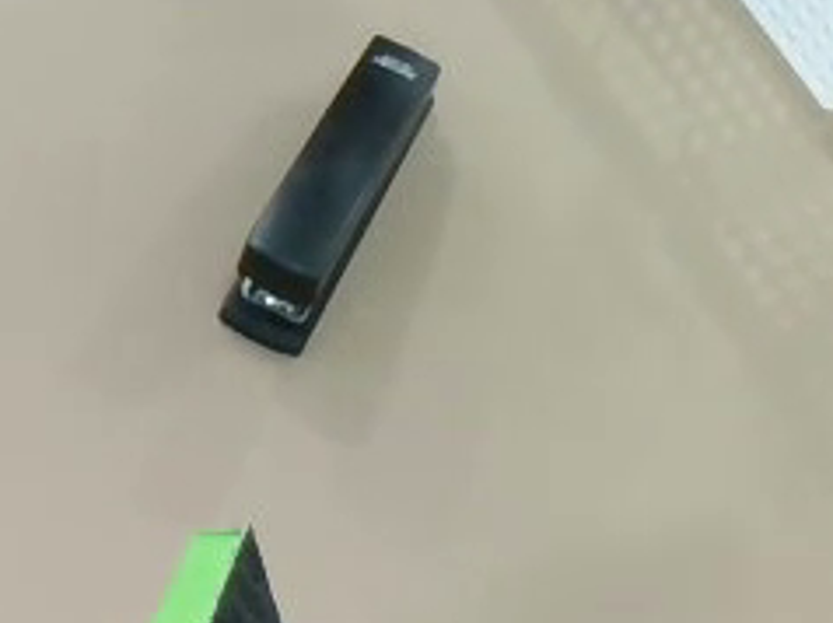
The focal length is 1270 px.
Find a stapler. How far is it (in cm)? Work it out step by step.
Position in the image: (337, 190)
Opposite edges: (252, 337), (407, 47)
Apparent size = √((407 - 252)² + (337 - 47)²) = 329 px
Actual size ≈ 11.9 cm
Distance = focal length × actual size / apparent size = 1270 × 11.9 / 329 = 45.9 cm
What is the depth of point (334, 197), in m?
0.419
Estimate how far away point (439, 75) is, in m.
0.467
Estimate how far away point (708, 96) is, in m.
0.537
